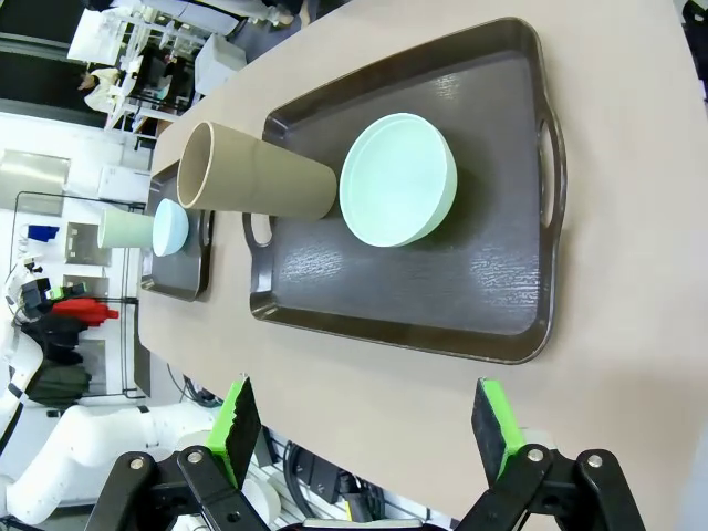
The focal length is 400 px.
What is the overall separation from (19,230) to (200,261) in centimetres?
354.0

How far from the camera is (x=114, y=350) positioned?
390.9 centimetres

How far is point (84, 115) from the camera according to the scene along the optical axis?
3021 millimetres

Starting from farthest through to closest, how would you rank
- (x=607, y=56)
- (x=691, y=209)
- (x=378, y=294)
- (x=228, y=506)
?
(x=378, y=294)
(x=607, y=56)
(x=691, y=209)
(x=228, y=506)

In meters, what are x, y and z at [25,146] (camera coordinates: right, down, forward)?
(-3.026, -1.168, 2.655)

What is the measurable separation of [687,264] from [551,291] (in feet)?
0.348

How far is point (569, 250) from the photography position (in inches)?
10.82

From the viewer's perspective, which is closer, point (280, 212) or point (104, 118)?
point (280, 212)

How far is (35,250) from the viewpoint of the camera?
2935mm

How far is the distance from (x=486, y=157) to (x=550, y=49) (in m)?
0.118

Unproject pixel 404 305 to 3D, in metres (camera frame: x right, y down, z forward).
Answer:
(0.047, 0.031, 0.378)

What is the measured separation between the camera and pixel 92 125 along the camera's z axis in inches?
122.07

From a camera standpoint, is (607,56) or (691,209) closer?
(691,209)

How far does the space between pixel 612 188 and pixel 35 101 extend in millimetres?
4197

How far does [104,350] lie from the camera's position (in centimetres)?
382.2

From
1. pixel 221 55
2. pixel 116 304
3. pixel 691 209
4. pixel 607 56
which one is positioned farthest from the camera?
pixel 116 304

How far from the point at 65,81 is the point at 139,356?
3.009 metres

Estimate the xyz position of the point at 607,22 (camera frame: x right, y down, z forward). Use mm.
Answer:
(213, -211, 241)

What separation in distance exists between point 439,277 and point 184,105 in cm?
327.6

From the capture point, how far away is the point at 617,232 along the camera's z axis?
247 mm

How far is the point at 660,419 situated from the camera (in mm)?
213

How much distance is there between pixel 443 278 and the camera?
1.148ft
